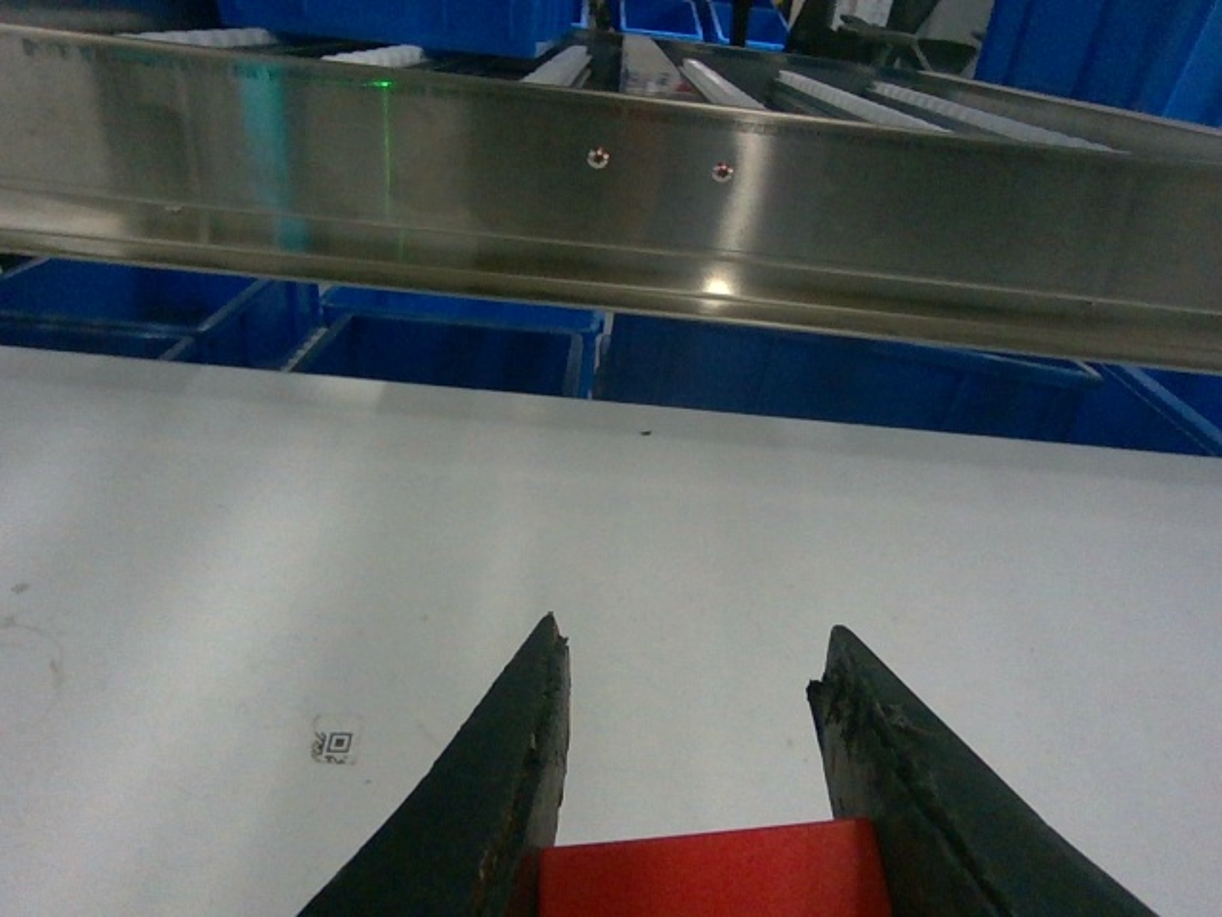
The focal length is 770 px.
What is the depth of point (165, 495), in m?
0.375
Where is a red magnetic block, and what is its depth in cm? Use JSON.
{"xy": [711, 870], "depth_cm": 6.7}
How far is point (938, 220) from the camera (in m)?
0.370
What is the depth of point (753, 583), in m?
0.372
